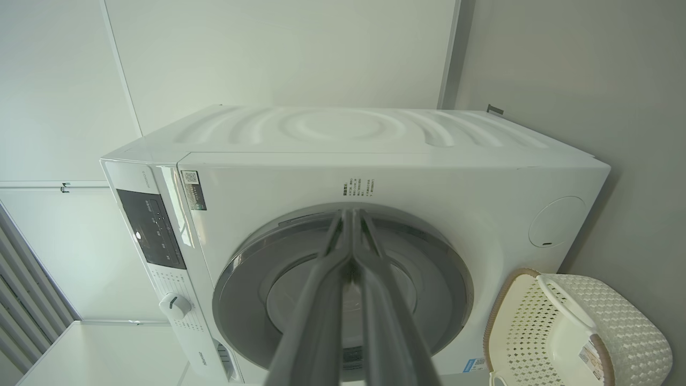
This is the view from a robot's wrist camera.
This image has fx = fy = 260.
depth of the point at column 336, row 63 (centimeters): 87.0
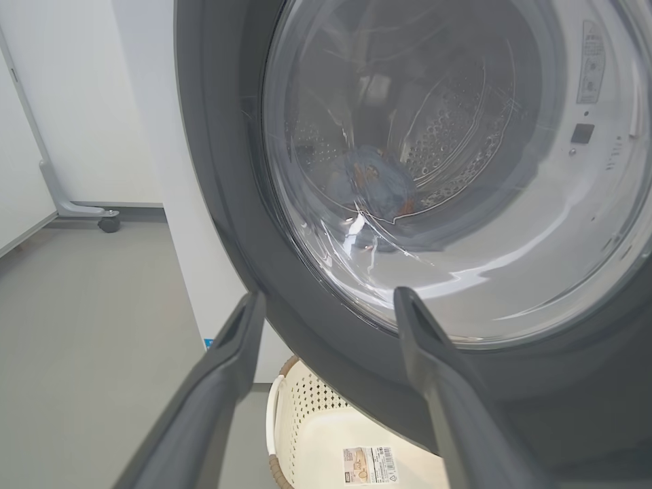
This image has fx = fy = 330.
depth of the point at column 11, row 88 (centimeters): 83.6
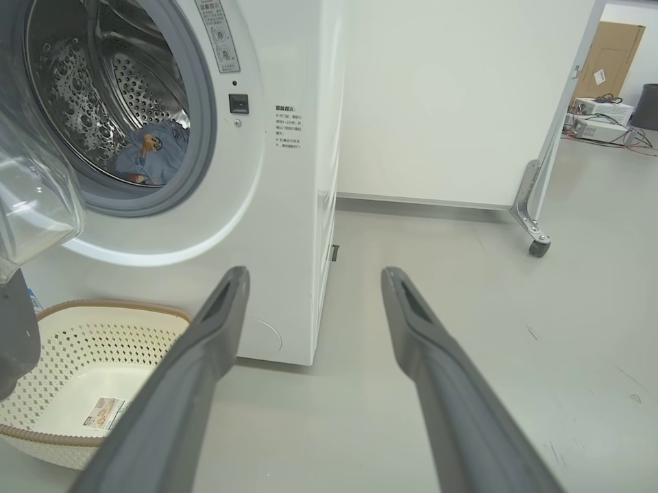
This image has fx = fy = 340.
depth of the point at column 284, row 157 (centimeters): 40.4
